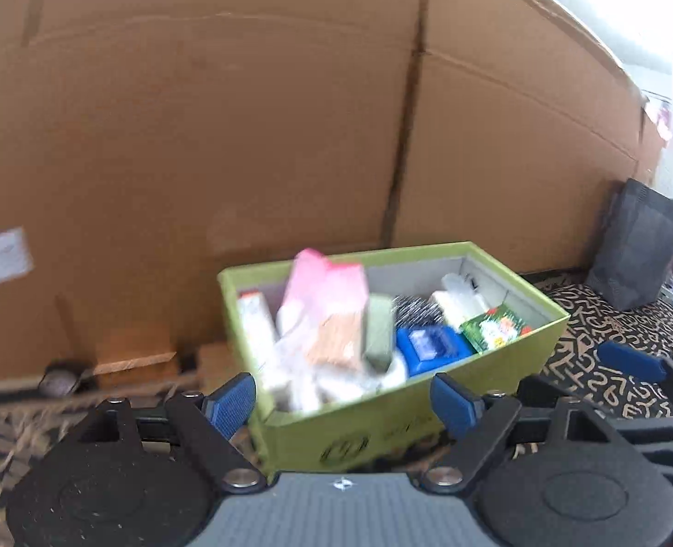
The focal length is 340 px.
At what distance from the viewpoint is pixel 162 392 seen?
0.856ft

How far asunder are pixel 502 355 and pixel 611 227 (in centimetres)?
52.2

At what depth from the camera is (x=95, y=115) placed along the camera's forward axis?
185 mm

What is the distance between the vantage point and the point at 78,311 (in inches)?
9.45

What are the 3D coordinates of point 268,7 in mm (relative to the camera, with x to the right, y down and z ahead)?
(-53, -207, 203)

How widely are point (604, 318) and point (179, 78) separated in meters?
0.645

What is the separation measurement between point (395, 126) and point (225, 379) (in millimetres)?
272

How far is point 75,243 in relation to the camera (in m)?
0.218

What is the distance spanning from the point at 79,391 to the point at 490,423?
1.082ft

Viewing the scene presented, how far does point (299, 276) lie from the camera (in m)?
0.283

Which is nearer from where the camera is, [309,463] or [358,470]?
[309,463]

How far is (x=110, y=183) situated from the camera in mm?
215

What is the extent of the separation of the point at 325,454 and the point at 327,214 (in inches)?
8.27

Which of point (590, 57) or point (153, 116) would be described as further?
point (590, 57)

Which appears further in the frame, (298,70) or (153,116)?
(298,70)

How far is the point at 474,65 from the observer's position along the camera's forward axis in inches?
11.65

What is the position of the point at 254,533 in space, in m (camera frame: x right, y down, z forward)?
(-0.014, 0.042, 0.043)

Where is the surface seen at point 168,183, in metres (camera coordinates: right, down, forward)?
(-0.131, -0.072, 0.239)

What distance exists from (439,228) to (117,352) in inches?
14.40

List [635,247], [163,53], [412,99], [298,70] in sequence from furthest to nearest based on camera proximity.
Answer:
1. [635,247]
2. [412,99]
3. [298,70]
4. [163,53]

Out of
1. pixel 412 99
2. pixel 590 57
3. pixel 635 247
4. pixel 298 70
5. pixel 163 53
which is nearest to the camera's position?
pixel 163 53

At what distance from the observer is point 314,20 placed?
22.3 cm

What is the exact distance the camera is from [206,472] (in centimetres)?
5.9
